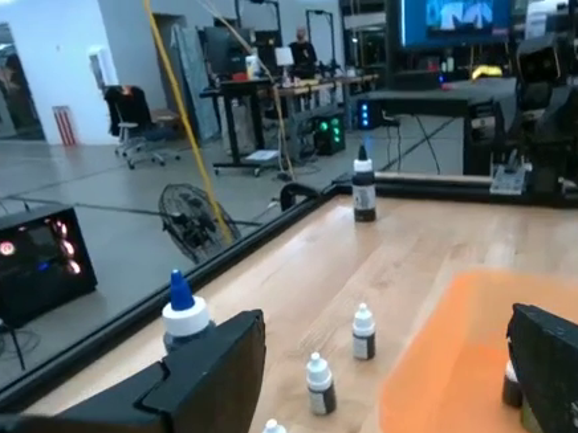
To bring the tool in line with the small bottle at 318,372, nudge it left.
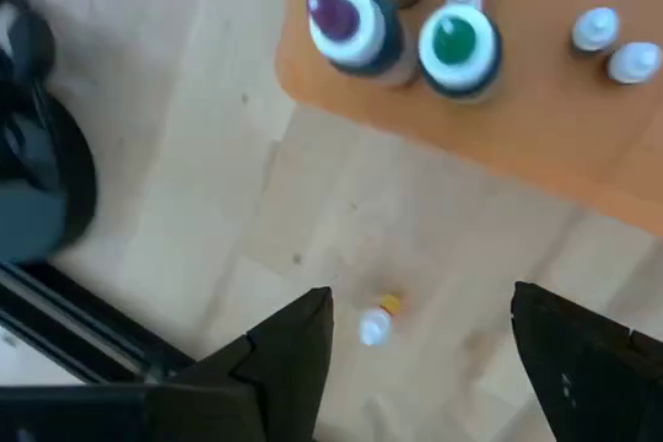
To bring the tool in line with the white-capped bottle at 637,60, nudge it right.
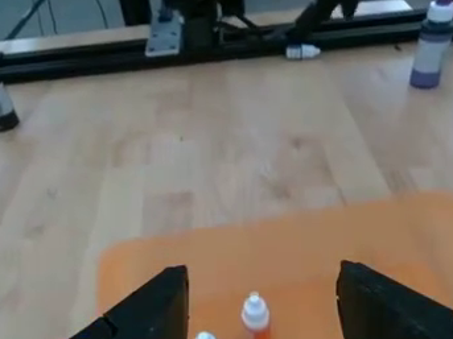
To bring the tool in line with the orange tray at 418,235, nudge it right.
